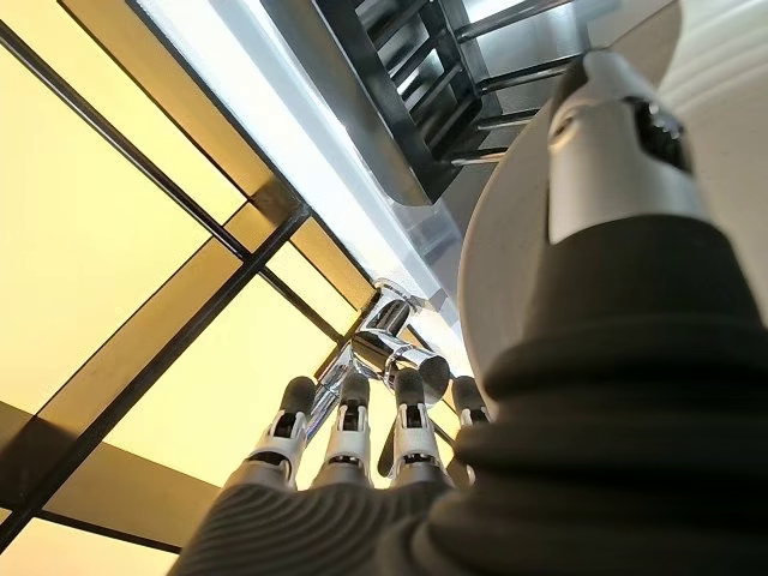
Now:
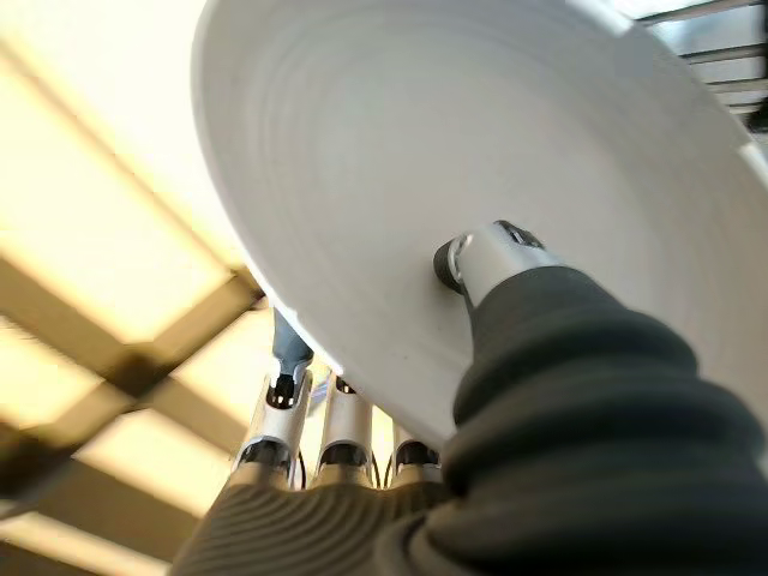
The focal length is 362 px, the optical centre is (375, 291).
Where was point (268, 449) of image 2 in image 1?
on the gripper
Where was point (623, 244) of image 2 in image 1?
out of view
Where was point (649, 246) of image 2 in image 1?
out of view
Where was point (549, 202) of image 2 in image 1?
out of view
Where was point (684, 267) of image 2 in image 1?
out of view
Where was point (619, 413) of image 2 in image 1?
on the gripper
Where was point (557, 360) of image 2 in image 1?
on the gripper
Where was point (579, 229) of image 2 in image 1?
out of view
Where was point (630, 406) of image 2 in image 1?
on the gripper
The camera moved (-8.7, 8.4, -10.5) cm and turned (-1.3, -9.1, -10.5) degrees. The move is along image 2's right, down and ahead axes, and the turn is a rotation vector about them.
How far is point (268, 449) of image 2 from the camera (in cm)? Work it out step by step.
Same point in image 1: it moves with the camera, so can't triangulate
Depth ≈ 9.0 cm
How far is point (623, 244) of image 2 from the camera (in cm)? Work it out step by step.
Same point in image 1: out of view, so can't triangulate
Depth ≈ 14.6 cm
